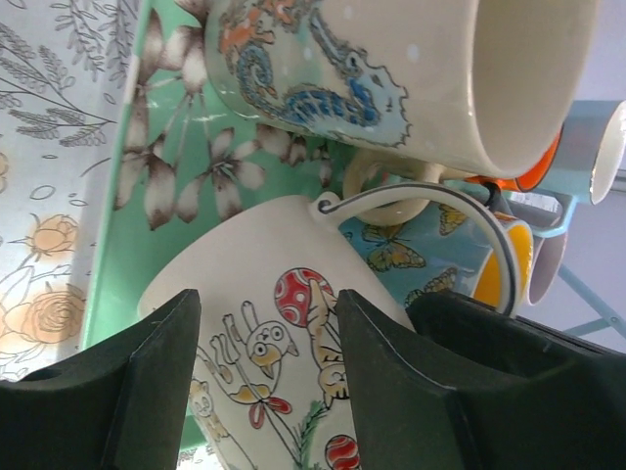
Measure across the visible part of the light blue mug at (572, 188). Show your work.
Physical size ≈ 10.8 cm
Endpoints: (552, 236), (610, 101)
Size in pixels = sqrt((610 - 552)^2 + (236 - 101)^2) = 147 px
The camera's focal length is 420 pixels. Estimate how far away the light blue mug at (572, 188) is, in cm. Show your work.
Distance from the camera = focal length * physical size / size in pixels = 420 * 10.8 / 147 = 30.9 cm
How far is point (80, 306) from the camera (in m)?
0.20
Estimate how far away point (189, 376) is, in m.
0.13
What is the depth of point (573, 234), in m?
0.69
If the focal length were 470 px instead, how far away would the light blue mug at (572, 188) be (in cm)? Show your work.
Distance from the camera = focal length * physical size / size in pixels = 470 * 10.8 / 147 = 34.5 cm
